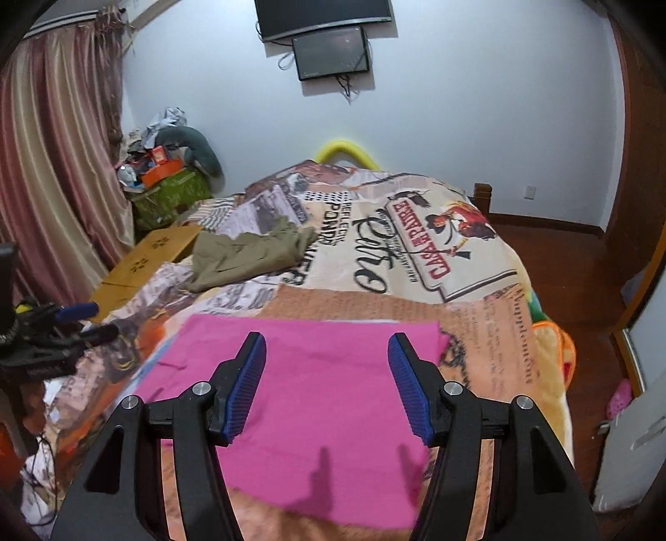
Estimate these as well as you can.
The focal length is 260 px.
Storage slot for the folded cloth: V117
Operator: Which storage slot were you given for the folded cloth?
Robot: Slot V117
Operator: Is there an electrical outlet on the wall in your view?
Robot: Yes, there is an outlet low on the wall to the right.
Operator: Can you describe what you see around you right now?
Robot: I'm looking at a bed in a room with pale walls, covered with a printed sheet that has lettering on it. Two cloths, one bright and one dull green, lie on top of the bed, and my two gripper fingers are in front. Striped curtains hang on the left, and dark screens are mounted on the far wall.
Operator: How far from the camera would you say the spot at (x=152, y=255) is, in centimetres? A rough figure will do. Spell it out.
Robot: Seventy-seven centimetres.
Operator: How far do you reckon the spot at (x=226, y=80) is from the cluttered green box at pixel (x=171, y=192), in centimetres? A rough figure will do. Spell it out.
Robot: Eighty-two centimetres.
